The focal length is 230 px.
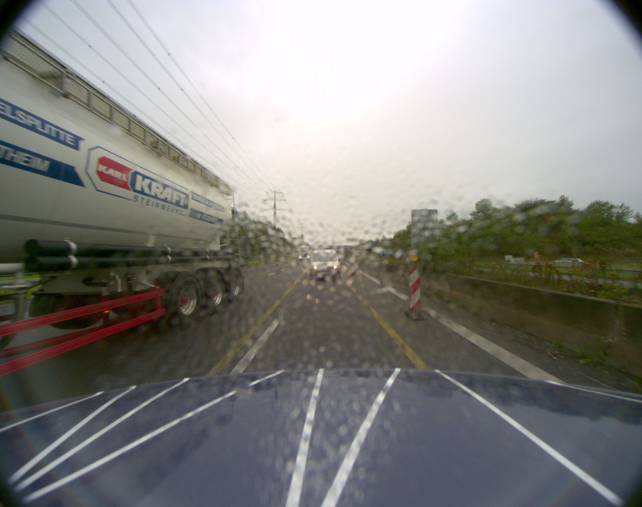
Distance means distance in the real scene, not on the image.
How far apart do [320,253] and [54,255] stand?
40.2 ft

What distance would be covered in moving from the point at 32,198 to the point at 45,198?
106 millimetres

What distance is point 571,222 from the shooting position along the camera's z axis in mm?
55966

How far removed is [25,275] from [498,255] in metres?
71.5

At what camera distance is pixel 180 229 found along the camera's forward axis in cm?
454

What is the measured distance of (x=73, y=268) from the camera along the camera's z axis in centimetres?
260

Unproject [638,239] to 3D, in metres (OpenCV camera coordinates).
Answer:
(67.97, -3.52, 48.50)

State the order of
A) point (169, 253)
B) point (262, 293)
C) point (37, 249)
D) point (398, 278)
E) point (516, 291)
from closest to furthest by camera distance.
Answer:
point (37, 249)
point (169, 253)
point (516, 291)
point (262, 293)
point (398, 278)

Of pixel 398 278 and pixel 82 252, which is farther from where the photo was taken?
pixel 398 278

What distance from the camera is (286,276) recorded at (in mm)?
16827

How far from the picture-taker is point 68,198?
252 centimetres

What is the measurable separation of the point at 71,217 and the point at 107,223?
1.42ft

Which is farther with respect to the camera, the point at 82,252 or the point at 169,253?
the point at 169,253

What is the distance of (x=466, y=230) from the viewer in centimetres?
6909

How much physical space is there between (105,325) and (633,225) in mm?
90235

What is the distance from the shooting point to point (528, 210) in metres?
66.5

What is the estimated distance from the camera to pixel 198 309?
5.08m

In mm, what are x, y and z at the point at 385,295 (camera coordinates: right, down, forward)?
(2457, 1510, 8723)

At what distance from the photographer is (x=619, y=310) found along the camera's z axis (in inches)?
143

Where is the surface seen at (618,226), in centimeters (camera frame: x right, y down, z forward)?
(6709, -664, 5107)

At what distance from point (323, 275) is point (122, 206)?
31.4 feet

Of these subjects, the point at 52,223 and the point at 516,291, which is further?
the point at 516,291

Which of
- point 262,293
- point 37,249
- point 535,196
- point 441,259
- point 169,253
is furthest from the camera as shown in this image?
point 535,196
